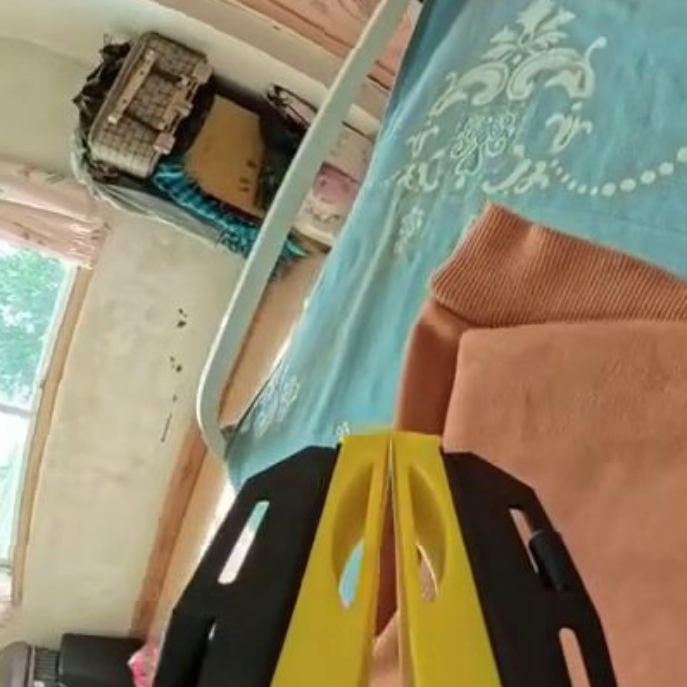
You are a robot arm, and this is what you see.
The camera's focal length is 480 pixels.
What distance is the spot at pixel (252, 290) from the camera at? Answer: 76.6 cm.
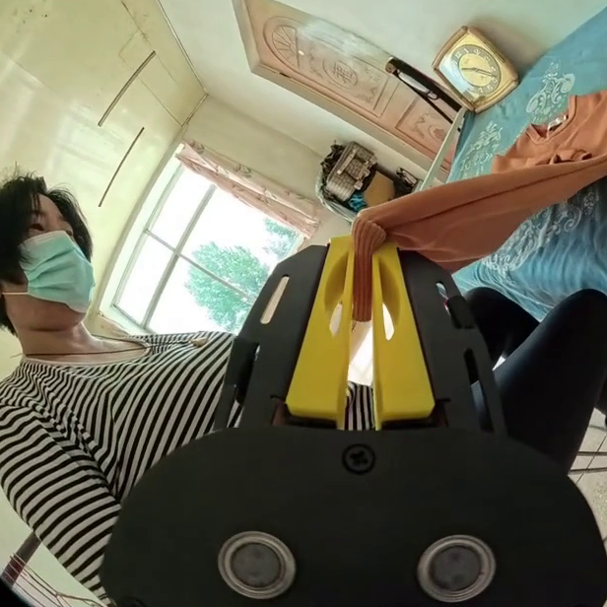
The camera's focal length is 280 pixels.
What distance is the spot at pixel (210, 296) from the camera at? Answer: 444.9 cm.
